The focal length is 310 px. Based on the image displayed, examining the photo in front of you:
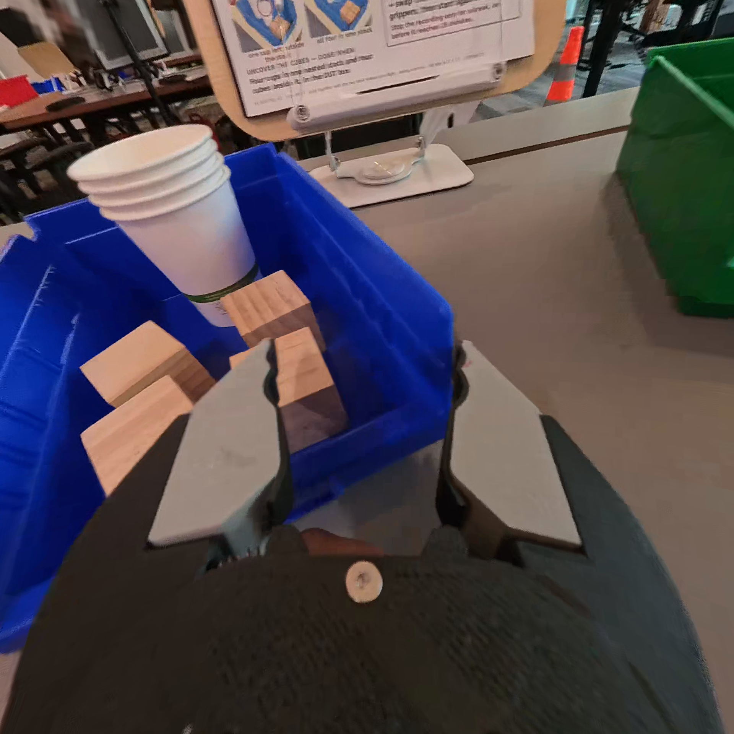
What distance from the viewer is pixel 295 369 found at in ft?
0.576

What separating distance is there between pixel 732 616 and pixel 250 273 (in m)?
0.342

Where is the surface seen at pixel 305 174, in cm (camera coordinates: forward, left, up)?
(22.1, 4.4, 13.8)

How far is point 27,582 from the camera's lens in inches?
5.26

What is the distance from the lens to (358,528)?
0.167m

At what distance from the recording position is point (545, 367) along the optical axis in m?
0.213

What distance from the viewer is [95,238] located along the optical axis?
27.0 cm

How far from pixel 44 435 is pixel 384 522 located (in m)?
0.194

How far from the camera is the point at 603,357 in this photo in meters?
0.212

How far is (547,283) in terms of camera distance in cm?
26.6

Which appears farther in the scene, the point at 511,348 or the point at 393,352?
the point at 511,348

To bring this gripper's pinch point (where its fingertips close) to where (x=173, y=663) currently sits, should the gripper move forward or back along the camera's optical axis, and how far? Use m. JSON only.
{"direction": "back", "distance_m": 0.111}

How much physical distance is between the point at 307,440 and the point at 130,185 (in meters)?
0.182

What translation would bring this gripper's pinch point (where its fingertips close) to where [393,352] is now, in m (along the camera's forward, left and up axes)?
(0.024, -0.016, -0.006)

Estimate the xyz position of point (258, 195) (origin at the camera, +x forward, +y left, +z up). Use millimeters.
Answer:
(292, 103, 163)

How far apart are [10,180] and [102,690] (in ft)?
6.711

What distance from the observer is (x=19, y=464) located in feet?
0.502

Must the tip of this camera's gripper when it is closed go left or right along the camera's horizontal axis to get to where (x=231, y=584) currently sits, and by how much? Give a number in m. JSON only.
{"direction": "left", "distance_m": 0.021}

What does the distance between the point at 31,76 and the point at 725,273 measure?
767.0 centimetres

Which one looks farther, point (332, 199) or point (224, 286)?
point (224, 286)

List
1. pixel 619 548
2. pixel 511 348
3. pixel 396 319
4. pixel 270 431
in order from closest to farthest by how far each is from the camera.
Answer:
pixel 619 548
pixel 270 431
pixel 396 319
pixel 511 348

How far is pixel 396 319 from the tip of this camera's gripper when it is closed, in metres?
0.019

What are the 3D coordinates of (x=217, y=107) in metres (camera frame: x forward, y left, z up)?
(3.744, 1.819, 3.149)

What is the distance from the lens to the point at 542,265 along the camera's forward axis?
0.282 m

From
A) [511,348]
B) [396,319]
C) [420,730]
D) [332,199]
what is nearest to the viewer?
[420,730]

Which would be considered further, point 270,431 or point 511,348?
point 511,348

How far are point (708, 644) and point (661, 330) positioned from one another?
0.182m
